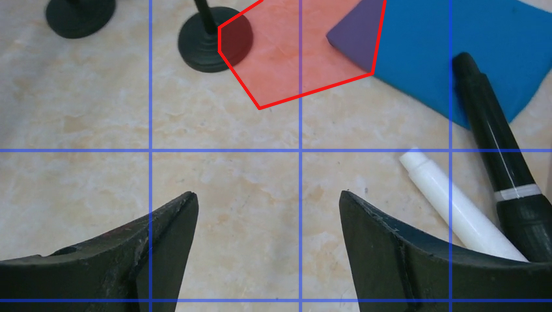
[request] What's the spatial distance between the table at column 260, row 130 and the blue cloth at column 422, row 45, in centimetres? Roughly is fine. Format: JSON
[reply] {"estimate_cm": 23}
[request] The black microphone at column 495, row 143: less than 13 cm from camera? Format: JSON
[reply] {"estimate": false}
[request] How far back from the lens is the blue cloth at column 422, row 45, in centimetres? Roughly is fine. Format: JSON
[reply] {"estimate_cm": 36}
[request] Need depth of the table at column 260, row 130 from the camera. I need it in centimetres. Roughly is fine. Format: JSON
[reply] {"estimate_cm": 36}
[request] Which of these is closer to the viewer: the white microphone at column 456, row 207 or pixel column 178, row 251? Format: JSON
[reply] {"estimate": "pixel column 178, row 251"}
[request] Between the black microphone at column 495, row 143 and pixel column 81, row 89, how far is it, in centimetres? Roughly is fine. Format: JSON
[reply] {"estimate_cm": 54}
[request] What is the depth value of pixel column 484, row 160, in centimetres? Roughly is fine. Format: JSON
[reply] {"estimate_cm": 30}
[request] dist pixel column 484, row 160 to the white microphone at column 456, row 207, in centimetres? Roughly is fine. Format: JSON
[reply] {"estimate_cm": 7}
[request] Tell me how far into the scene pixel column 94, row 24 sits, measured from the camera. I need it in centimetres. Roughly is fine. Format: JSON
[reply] {"estimate_cm": 44}
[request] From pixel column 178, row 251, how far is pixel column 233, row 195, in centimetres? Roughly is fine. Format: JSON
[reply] {"estimate_cm": 22}
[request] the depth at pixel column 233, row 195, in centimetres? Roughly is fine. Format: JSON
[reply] {"estimate_cm": 34}
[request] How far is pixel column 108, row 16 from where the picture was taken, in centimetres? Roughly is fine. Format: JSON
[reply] {"estimate_cm": 45}
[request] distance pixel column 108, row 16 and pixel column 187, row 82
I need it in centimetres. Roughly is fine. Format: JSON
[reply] {"estimate_cm": 20}
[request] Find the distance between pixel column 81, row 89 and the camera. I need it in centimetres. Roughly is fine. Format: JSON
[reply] {"estimate_cm": 41}
